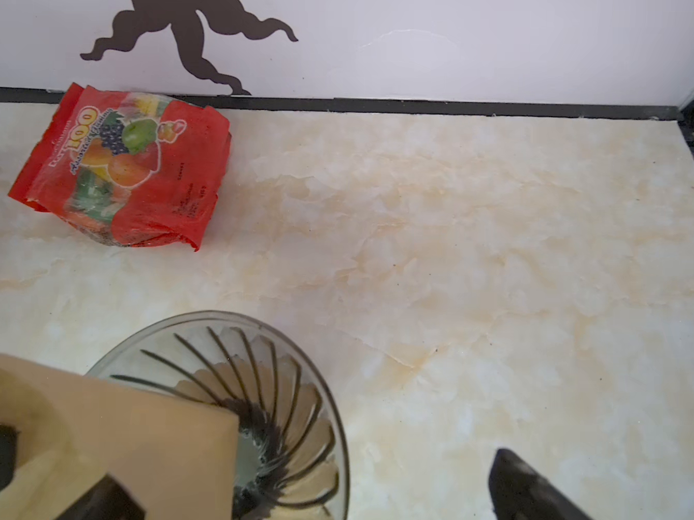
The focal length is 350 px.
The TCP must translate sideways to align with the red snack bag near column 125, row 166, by 17 centimetres left.
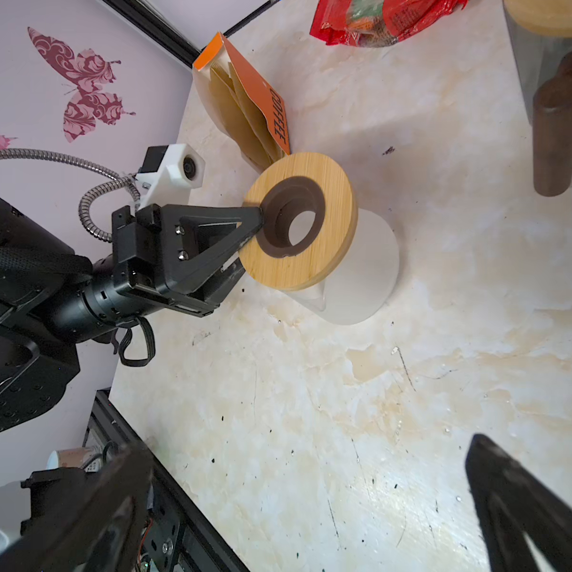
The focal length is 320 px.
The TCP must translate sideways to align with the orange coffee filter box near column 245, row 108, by 7 centimetres left.
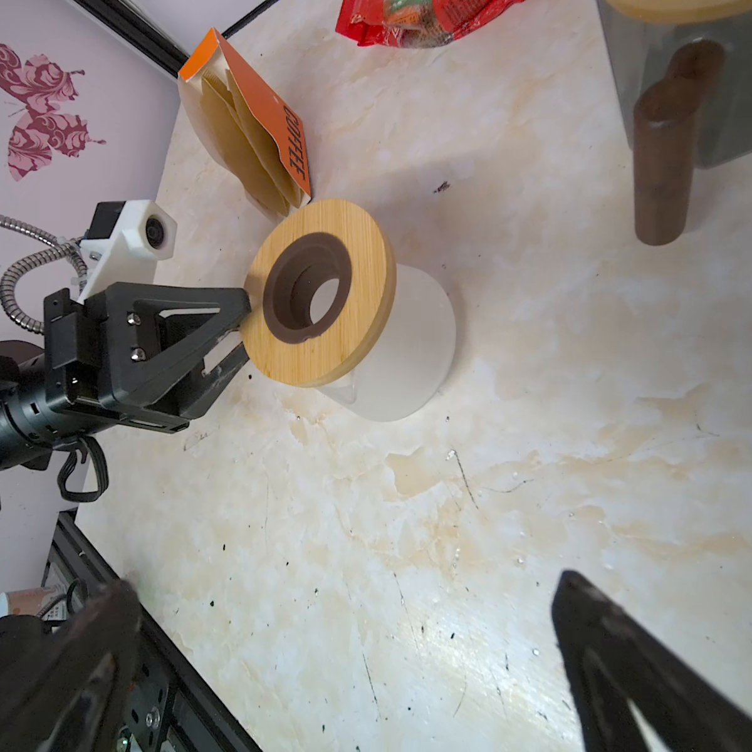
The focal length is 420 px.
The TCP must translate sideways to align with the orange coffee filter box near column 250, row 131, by 8 centimetres left.
